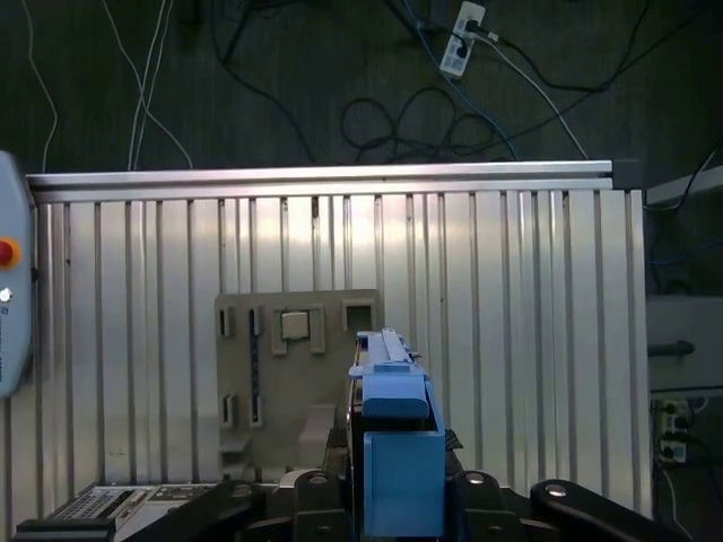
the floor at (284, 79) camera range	1423 mm
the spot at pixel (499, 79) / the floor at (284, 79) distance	689 mm
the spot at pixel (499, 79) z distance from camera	1419 mm
